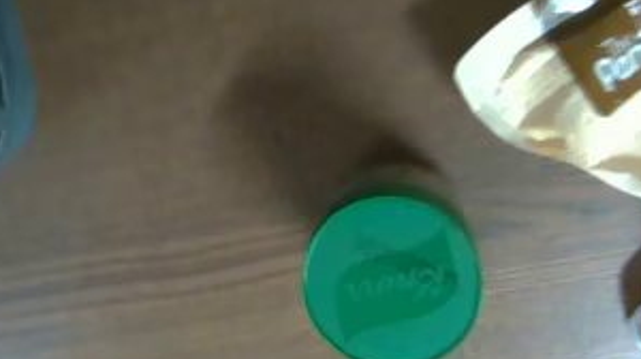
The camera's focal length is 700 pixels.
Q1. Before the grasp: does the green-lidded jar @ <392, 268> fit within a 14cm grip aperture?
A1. Yes

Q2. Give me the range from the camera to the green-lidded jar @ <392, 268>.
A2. 9.8in

